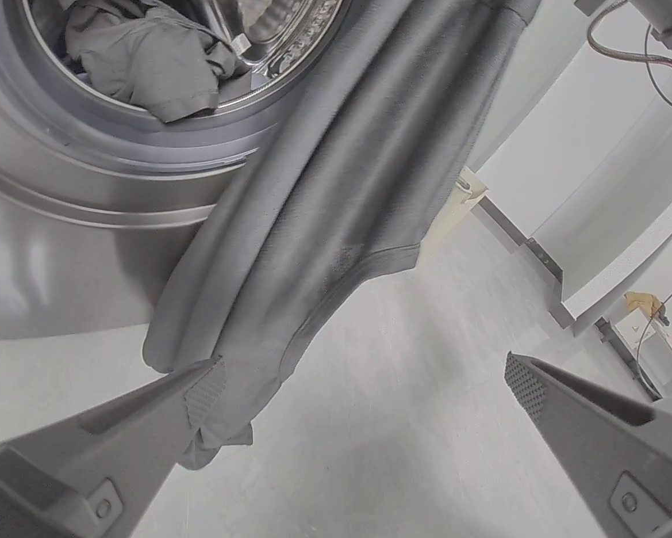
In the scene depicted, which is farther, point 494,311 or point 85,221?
point 494,311

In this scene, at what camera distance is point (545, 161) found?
185.2cm

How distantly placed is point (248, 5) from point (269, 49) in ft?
0.327

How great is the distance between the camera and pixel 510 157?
2016 mm

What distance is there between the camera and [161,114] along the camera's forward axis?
23.6cm

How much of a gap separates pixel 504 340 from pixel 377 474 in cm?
78.5

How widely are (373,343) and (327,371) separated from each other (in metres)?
0.155

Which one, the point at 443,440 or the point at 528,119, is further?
the point at 528,119

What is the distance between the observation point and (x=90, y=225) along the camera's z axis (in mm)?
231

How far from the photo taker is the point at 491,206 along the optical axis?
2.230 m

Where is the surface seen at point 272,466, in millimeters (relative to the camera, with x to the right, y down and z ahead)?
(-97, 297, 412)

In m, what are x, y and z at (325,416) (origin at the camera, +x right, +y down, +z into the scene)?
(-0.021, 0.262, 0.513)

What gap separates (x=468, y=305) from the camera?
1.056m

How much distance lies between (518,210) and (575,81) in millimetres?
1124

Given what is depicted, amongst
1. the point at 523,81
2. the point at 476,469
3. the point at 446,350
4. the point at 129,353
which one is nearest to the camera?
the point at 129,353

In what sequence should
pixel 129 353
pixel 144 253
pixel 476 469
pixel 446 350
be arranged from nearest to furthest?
pixel 144 253
pixel 129 353
pixel 476 469
pixel 446 350

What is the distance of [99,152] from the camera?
189mm

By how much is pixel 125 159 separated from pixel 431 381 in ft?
2.401

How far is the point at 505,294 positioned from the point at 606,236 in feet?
4.323

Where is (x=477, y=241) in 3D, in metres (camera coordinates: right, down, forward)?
(0.817, -0.141, 1.610)

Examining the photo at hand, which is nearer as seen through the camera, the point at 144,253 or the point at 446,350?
the point at 144,253

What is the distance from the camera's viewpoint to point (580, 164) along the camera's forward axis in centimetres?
170.5

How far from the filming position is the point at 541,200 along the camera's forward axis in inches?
77.46
